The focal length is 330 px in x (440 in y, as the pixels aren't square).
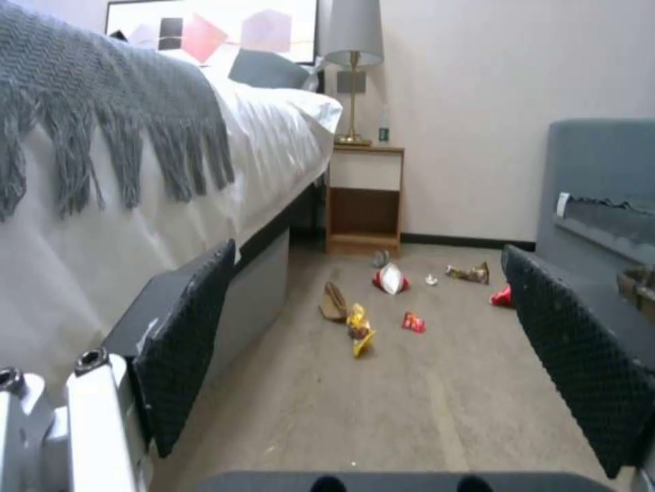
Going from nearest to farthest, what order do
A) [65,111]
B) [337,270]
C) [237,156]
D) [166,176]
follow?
[65,111], [166,176], [237,156], [337,270]

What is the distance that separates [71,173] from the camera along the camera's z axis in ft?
1.001

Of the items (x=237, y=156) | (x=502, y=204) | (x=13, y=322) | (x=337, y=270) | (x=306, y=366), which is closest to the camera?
(x=13, y=322)

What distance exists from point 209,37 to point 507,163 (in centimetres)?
169.8

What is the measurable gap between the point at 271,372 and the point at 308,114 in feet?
2.716

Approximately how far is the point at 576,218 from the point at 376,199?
0.919 meters

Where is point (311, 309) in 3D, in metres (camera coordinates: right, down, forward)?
(-0.057, 0.148, 1.140)

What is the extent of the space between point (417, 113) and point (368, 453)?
1.520 m

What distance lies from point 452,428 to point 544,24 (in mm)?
1705

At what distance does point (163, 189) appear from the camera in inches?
17.13

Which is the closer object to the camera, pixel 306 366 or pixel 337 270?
pixel 306 366

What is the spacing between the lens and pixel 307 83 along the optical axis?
1.674 metres

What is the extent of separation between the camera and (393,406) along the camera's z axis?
29.06 inches

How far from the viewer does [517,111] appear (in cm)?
174.4

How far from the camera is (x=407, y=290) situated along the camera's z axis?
4.358 feet

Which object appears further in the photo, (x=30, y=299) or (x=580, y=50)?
(x=580, y=50)

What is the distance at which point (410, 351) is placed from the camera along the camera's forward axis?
3.075 feet

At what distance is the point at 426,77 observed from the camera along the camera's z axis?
5.816ft

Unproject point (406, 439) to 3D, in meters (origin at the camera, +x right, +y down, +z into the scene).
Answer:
(0.152, 0.276, 0.650)

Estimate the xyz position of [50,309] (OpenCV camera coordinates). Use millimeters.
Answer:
(-238, 37, 280)

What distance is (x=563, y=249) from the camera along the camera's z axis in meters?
1.537

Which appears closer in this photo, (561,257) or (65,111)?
(65,111)

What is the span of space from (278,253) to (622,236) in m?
1.181
